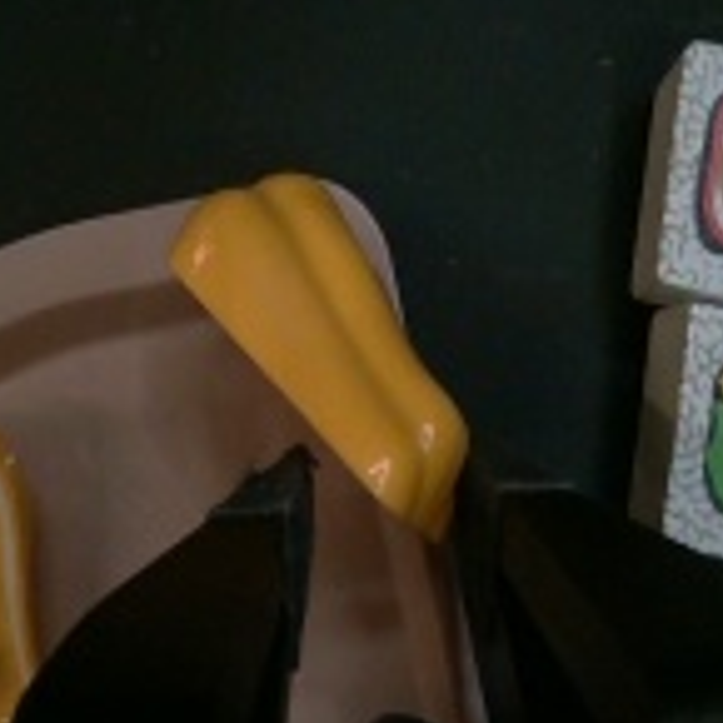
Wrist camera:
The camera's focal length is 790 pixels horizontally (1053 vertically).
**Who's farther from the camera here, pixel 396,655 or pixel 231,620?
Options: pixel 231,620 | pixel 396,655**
pixel 396,655

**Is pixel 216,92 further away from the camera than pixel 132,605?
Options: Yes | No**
Yes

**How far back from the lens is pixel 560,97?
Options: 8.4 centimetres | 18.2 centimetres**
18.2 centimetres

